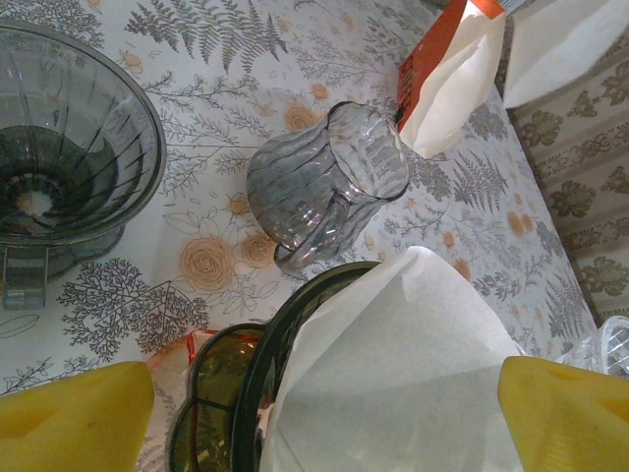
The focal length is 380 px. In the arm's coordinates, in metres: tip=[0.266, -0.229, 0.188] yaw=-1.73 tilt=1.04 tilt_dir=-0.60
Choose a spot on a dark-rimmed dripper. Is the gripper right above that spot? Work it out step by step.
Dark-rimmed dripper: at (280, 329)
Where the gripper would land: (207, 394)
Offset right in the image ≈ -0.008 m (as if seen from straight overhead; perspective puts the point's pixel right of the landing spot)
Offset up in the image ≈ 0.012 m
Image right, in the arm's axes = (cos(yaw), sin(yaw)) = (cos(-1.73), sin(-1.73)) = (-0.159, -0.987)
Image up, in the arm's axes = (-sin(yaw), cos(yaw)) = (0.987, -0.159)
Move = offset right × image right + offset up × image up = -0.008 × (-0.159, -0.987) + 0.012 × (0.987, -0.159) = (0.013, 0.006) m
Goal = tip + move = (0.266, -0.229) + (0.013, 0.006) = (0.279, -0.223) m
Length of the move = √(0.013² + 0.006²) = 0.014 m
Lined up (within 0.02 m)? 0.014 < 0.02, so yes
